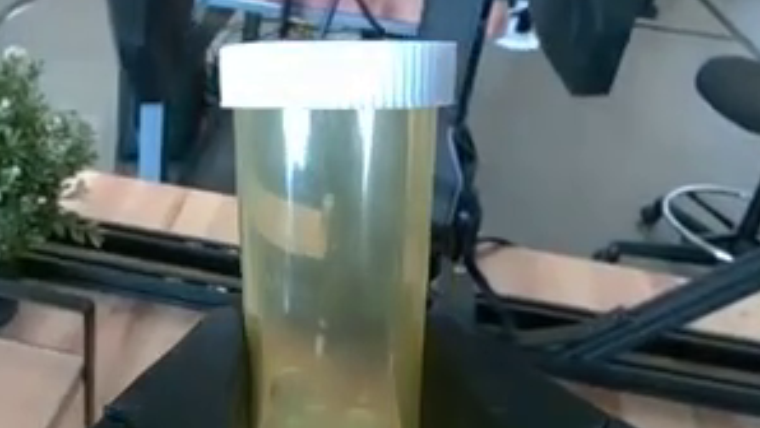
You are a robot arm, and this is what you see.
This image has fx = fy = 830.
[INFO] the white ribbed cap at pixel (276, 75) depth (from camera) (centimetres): 9.4
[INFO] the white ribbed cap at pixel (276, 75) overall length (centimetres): 2.8
